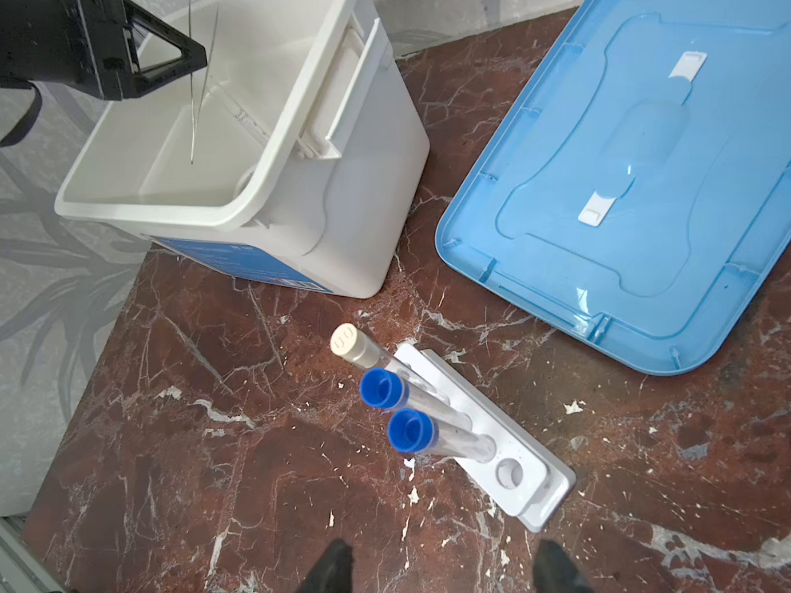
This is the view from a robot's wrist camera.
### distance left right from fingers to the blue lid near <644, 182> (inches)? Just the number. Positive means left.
-6.7

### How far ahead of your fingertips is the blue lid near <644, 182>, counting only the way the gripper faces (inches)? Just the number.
10.4

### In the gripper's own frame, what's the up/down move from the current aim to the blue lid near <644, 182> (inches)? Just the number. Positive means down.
-2.0

